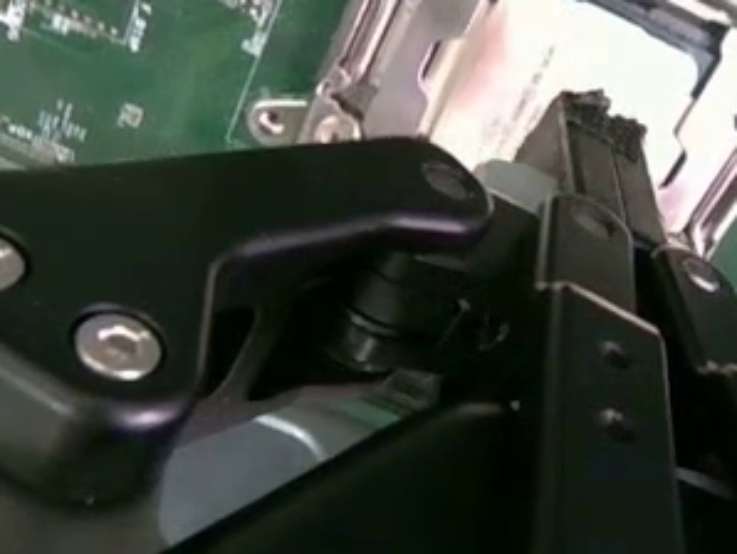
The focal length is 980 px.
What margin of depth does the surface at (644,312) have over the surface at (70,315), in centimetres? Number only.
4.2

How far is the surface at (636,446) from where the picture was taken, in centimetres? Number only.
8.3

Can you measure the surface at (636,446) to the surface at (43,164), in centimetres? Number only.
16.0

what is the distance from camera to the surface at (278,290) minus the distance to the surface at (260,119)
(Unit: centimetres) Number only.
-9.2

